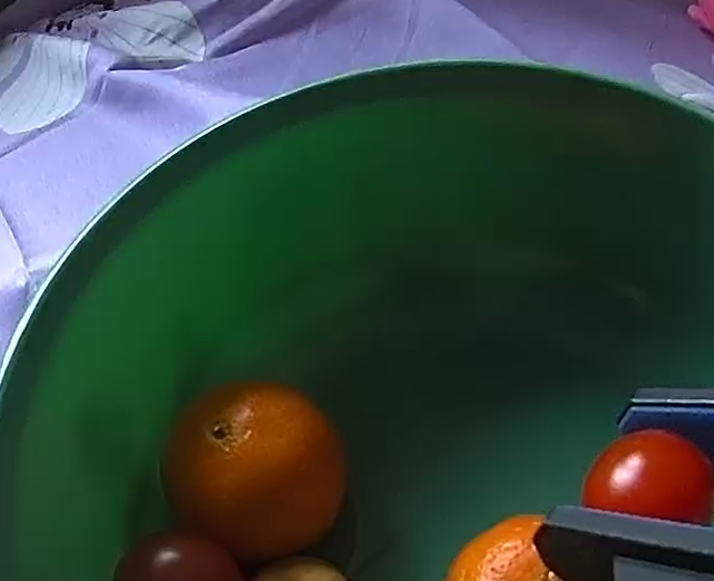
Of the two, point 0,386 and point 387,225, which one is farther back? point 387,225
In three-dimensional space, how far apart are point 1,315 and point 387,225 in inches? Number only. 5.4
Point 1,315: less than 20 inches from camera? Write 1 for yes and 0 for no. 1
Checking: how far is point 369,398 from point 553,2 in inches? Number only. 12.5
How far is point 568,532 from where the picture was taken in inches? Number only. 4.3
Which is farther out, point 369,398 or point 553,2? point 553,2
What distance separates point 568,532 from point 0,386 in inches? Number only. 4.2
